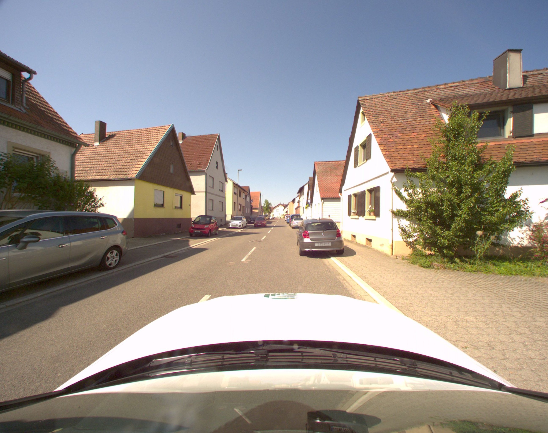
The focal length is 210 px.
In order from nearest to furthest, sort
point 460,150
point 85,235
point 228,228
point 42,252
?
point 42,252 → point 85,235 → point 460,150 → point 228,228

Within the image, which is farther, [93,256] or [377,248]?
[377,248]

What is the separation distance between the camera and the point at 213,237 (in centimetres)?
1511

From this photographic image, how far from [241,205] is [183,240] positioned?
31.5m

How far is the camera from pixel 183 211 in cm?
1821

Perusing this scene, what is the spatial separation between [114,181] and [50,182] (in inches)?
257

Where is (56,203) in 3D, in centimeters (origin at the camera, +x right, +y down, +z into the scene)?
(-879, -46, 816)

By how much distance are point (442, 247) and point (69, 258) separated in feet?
33.4

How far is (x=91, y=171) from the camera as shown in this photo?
13.5 meters

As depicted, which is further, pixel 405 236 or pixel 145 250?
pixel 145 250

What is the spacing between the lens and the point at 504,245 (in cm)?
660

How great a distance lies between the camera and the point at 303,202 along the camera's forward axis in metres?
42.3

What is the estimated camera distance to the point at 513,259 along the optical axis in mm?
6094

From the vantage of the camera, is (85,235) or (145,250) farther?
(145,250)

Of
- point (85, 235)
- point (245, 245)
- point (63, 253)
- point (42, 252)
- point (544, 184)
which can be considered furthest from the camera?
point (245, 245)

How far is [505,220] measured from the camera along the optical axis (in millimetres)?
5617

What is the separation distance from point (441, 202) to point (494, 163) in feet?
5.56

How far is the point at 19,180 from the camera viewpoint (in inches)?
252

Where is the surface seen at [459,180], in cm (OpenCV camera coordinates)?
(519, -97, 587)

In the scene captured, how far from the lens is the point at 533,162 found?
6.18 metres

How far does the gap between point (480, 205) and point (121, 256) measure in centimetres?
1154

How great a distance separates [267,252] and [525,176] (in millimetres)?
9033

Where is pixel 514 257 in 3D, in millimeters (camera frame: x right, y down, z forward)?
(7211, 1279, 6235)
